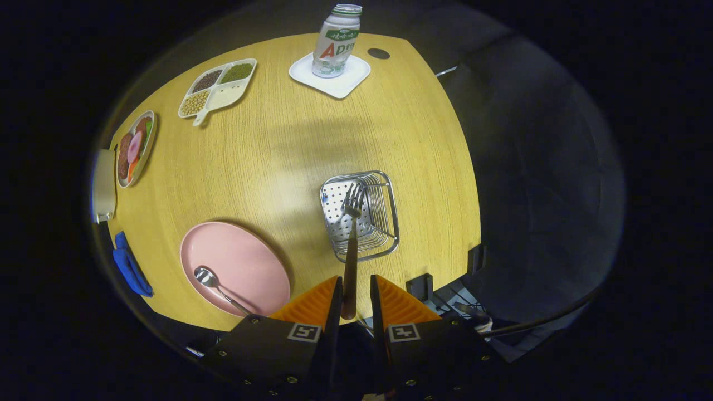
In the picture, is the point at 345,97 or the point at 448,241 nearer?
the point at 345,97

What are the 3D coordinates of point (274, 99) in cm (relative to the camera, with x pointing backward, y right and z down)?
(-23.7, -15.5, -21.0)

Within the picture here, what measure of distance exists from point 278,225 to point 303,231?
0.136 ft

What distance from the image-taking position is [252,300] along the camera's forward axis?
227mm

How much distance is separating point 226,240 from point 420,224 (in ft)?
1.11

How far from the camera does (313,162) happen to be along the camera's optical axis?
267 mm

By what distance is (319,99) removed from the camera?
0.26 metres

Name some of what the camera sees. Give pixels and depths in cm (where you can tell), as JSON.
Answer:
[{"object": "wire cutlery holder", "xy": [390, 223]}, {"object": "spoon", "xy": [214, 284]}, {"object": "white bottle", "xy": [336, 42]}, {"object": "fork", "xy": [351, 245]}, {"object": "wooden table", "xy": [289, 145], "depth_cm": 25.5}, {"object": "white square coaster", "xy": [341, 87], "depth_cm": 26.5}]

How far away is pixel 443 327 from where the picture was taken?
0.193 ft

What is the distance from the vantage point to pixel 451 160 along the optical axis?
0.34 meters

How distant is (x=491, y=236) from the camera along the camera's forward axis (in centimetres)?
57.5

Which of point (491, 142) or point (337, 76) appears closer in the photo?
point (337, 76)

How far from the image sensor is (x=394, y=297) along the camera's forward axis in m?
0.10

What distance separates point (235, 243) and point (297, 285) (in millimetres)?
131

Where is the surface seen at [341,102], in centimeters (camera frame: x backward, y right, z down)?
(-27.3, -3.7, -20.9)

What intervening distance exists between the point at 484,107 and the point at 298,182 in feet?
1.92

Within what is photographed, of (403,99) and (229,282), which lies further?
(403,99)

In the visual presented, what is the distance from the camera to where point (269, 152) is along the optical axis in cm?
24.6
